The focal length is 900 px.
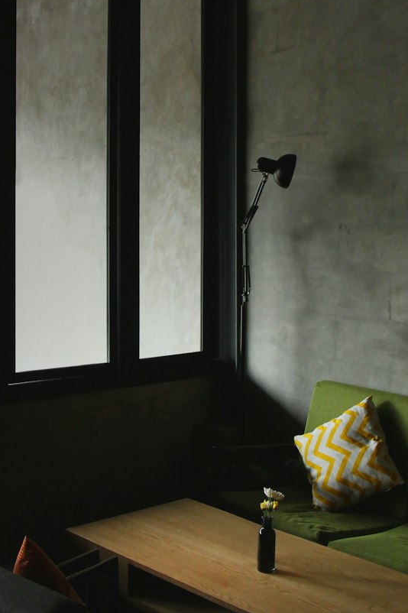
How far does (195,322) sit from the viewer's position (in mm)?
5327

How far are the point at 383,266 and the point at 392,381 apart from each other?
58 centimetres

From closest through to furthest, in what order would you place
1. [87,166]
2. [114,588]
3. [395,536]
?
[114,588]
[395,536]
[87,166]

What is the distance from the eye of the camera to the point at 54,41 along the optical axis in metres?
4.71

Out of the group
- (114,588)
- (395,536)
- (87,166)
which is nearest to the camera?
(114,588)

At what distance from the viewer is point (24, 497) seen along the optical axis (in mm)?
4502

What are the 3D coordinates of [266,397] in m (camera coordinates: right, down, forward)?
(0.36, 0.52, 5.20)

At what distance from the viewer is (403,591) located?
10.8 ft

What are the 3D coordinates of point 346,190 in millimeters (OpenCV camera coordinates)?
(746, -607, 4661)

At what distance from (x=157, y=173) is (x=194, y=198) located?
0.93ft

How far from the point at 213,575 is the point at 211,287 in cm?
221

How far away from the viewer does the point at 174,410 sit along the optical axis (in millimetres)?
5079

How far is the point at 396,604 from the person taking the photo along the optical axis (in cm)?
315

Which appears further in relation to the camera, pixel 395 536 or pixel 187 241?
pixel 187 241

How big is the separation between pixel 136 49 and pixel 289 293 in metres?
1.58

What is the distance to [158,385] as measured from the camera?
500 centimetres

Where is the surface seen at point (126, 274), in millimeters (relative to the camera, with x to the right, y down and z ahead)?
(-419, -177, 4854)

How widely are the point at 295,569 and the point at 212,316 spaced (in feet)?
6.93

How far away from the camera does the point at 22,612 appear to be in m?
2.03

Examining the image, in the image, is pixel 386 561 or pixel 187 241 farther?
pixel 187 241

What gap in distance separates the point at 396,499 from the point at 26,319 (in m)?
2.03

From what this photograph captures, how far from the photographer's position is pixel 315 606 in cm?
315
